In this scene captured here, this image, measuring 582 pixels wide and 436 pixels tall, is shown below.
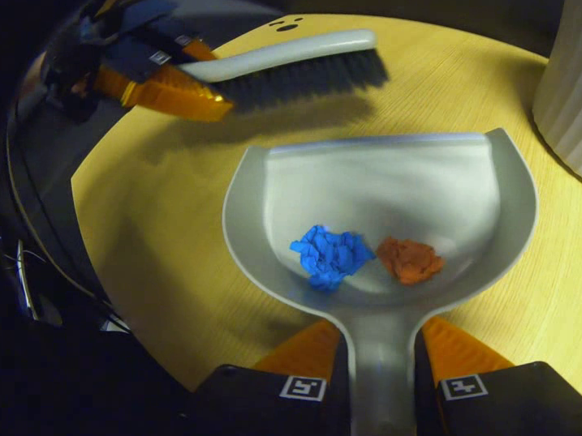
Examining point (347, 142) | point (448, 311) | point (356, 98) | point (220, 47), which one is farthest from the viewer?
point (220, 47)

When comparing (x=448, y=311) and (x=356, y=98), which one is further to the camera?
(x=356, y=98)

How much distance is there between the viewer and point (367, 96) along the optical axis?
241 millimetres

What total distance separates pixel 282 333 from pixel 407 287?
0.307 feet

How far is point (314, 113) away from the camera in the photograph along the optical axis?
0.252 metres

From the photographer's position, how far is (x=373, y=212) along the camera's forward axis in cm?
16.8

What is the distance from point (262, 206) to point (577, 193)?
0.272 meters

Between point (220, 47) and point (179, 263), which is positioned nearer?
point (179, 263)

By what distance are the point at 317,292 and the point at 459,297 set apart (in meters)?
0.085

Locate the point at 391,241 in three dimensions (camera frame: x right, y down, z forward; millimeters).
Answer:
(63, 18, 154)

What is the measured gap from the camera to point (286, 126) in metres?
0.256

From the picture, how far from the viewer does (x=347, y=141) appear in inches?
6.93

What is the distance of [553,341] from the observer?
0.287 feet

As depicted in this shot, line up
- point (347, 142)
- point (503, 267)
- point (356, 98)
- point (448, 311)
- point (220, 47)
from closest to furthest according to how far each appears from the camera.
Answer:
point (503, 267)
point (448, 311)
point (347, 142)
point (356, 98)
point (220, 47)

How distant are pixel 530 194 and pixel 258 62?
0.186m

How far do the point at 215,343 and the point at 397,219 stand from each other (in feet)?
0.587

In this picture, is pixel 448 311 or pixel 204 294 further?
pixel 204 294

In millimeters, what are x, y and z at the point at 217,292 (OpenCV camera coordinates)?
(-64, 67, 200)

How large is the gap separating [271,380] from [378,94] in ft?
0.944

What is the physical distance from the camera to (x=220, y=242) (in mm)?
218

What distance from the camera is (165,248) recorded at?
0.240 m

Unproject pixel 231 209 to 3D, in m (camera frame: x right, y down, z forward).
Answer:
(-0.040, -0.006, 0.171)

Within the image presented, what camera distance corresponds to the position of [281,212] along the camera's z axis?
0.635 feet
